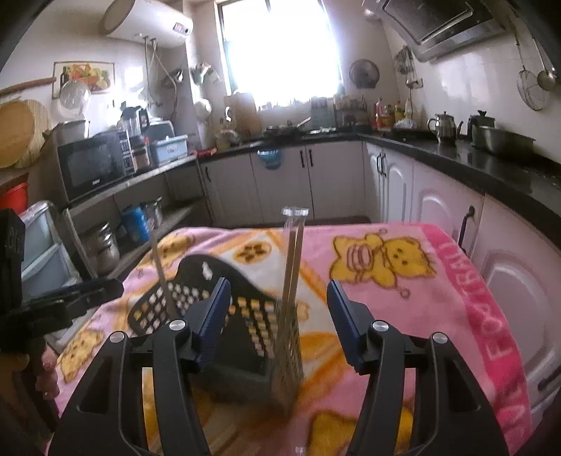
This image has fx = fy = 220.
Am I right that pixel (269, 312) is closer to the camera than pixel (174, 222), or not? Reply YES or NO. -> YES
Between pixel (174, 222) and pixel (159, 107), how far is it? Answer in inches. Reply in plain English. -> The distance is about 46.4 in.
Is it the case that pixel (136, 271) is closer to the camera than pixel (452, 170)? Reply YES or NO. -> NO
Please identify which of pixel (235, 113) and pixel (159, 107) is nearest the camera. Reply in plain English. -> Looks like pixel (159, 107).
